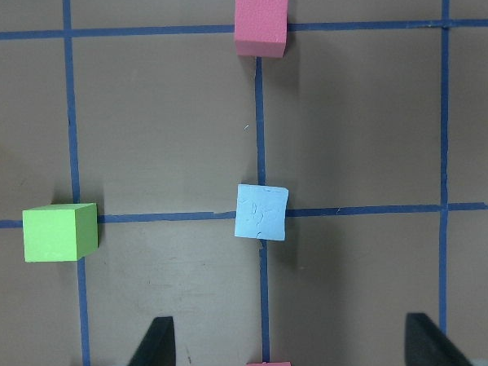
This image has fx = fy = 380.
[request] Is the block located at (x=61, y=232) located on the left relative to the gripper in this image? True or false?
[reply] True
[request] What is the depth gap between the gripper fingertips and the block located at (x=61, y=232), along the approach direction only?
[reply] 28.8 cm
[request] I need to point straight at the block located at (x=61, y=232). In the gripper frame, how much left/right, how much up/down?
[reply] 24.7 cm to the left; 2.8 cm down
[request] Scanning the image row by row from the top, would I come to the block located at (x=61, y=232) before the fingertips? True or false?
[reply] True
